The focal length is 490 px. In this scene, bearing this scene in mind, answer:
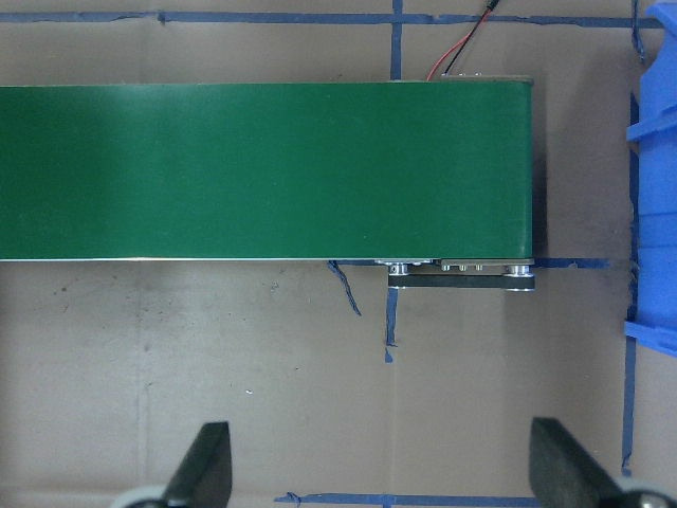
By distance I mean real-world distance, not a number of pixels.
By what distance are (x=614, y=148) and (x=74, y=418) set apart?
604 mm

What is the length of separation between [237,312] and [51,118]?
0.240 metres

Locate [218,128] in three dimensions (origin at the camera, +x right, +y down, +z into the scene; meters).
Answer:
(-0.108, -0.105, 0.419)

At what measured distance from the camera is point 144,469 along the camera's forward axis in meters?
0.492

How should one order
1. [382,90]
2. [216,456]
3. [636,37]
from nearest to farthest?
[216,456], [382,90], [636,37]

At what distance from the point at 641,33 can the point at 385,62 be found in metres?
0.256

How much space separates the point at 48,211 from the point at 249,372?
0.234 meters

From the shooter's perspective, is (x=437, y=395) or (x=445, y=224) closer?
(x=445, y=224)

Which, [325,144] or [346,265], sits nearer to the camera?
[325,144]

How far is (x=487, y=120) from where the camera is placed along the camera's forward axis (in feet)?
1.362

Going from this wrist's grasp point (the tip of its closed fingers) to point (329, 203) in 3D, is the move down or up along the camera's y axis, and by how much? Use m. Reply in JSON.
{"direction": "up", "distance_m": 0.100}

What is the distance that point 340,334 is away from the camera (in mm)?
489

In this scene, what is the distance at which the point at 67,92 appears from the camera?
0.421m

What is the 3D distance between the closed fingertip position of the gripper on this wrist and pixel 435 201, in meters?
0.284

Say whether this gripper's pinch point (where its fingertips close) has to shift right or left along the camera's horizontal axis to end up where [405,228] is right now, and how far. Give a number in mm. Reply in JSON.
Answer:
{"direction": "right", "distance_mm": 41}

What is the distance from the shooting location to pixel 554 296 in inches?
19.10

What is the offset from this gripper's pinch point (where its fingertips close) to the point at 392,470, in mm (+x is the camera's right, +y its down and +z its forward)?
(37, 160, 329)

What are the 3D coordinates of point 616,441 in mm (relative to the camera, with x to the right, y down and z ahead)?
(270, 190, 485)

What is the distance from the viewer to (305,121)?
41.7cm

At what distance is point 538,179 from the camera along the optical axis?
0.484 meters

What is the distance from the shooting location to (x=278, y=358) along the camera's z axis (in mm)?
489

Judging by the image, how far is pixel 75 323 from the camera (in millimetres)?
492

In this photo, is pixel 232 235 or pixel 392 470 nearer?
pixel 232 235

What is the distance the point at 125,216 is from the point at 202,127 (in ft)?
0.332

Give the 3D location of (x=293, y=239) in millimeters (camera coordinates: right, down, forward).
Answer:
(-44, -9, 417)

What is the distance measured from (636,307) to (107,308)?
52.8cm

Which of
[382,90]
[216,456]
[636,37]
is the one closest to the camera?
[216,456]
